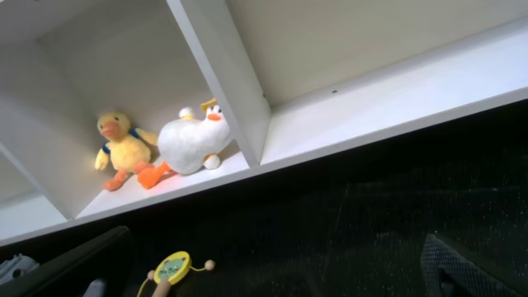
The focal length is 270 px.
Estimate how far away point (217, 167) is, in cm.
35.7
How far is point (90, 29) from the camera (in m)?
0.423
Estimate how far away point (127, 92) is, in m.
0.467
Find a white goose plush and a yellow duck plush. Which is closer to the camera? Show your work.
White goose plush: pixel (193, 139), depth ≈ 34.5 cm
Yellow duck plush: pixel (125, 151), depth ≈ 44.8 cm
Depths: 34.5 < 44.8
Closer: white goose plush
